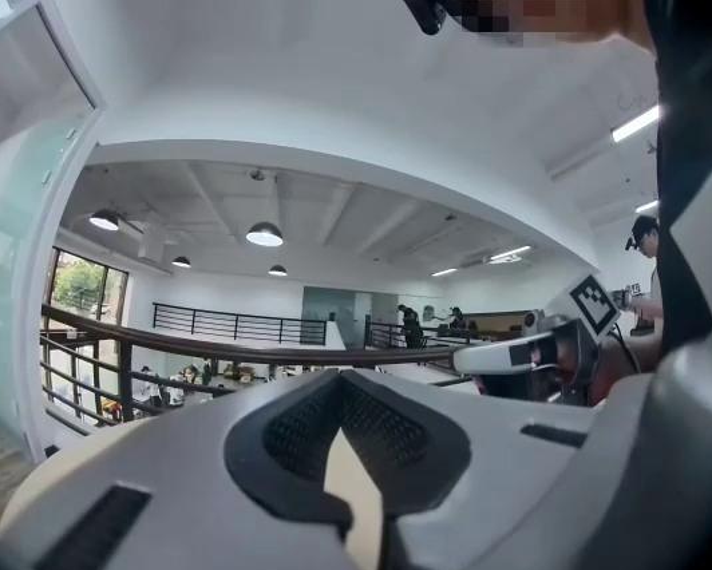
How far from the camera would you say the railing @ (180, 341) is?
2.6 feet

How far apart, point to point, are the spot at (467, 147) and the railing @ (180, 341)?
9.2 feet

What depth would a depth sensor at the camera report for the spot at (467, 147)?
5.5 feet

Report the point-to-point distance between the spot at (166, 214) and the spot at (300, 278).
14.1 feet

